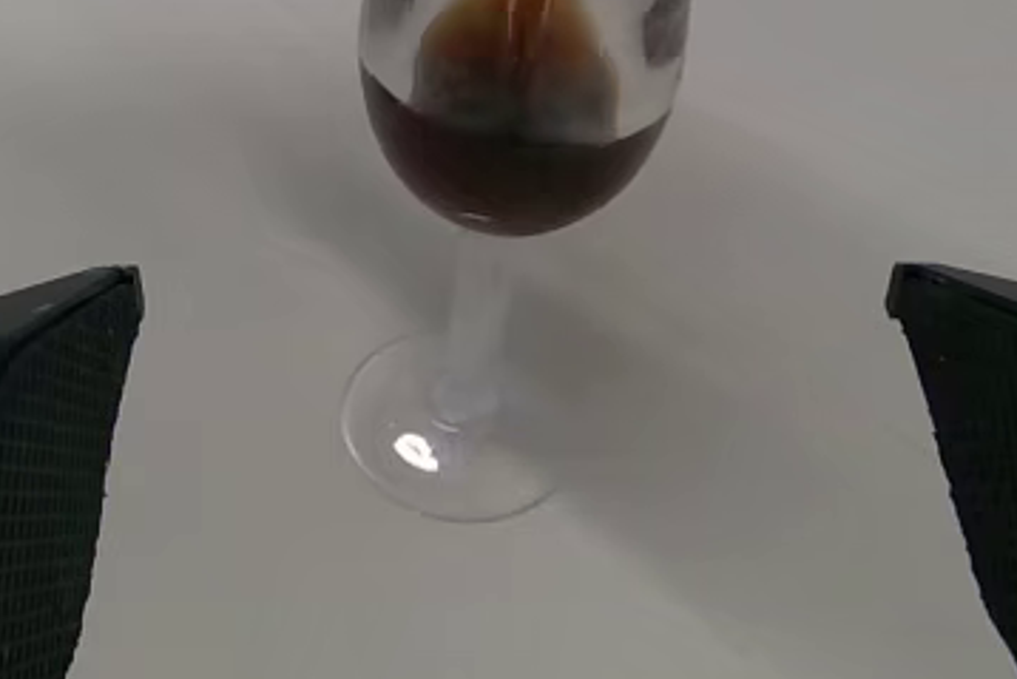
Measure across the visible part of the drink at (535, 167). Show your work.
True size ≈ 5.4 cm
Endpoints: (381, 147), (632, 180)
Size in the image = sqrt((632 - 381)^2 + (180 - 147)^2) = 253 px
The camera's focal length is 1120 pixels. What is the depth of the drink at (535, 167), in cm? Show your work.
Distance from the camera = focal length * true size / size in the image = 1120 * 5.4 / 253 = 23.9 cm
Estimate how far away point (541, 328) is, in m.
0.359
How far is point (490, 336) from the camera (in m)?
0.308
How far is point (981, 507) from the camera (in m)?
0.088
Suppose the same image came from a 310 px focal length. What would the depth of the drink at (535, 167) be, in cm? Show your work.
Distance from the camera = focal length * true size / size in the image = 310 * 5.4 / 253 = 6.6 cm
